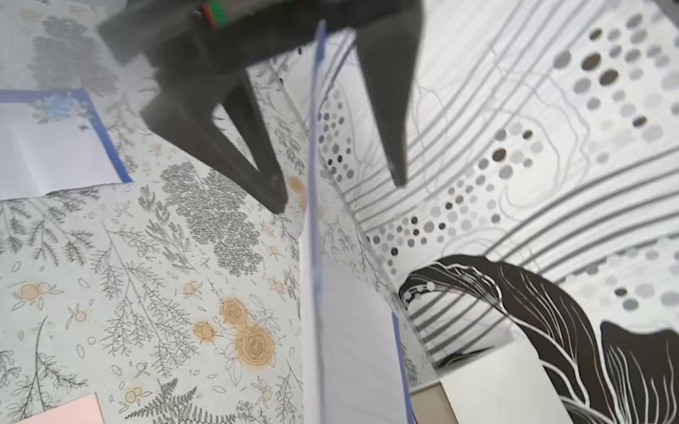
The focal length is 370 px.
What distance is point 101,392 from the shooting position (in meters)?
0.280

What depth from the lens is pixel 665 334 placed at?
383 millimetres

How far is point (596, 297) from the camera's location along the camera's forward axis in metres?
0.419

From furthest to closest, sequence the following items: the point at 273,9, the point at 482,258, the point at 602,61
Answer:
the point at 482,258 → the point at 602,61 → the point at 273,9

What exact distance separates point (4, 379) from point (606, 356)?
0.569 m

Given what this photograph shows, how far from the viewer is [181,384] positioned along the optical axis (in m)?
0.317

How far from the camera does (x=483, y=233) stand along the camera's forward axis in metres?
0.493

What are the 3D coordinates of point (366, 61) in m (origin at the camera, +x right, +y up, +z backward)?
(0.008, 0.043, -0.125)

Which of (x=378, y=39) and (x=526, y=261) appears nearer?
(x=378, y=39)

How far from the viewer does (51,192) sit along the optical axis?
34.4 centimetres

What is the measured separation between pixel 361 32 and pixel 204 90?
6.5 cm

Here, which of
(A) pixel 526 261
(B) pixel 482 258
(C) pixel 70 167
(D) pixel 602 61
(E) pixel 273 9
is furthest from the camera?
(B) pixel 482 258

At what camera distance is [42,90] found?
397 mm

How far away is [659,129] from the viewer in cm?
37.7

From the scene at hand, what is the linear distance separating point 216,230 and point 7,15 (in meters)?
0.325

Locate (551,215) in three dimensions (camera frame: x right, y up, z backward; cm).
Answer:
(23.8, -0.6, -44.2)

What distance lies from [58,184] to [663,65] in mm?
572

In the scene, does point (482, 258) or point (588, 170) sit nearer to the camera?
point (588, 170)

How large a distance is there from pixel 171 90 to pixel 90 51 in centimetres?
42.4

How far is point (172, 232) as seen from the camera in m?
0.395

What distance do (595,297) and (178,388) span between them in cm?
44.1

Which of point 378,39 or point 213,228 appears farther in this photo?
point 213,228

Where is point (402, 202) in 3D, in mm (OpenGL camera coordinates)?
(92, 10, -565)
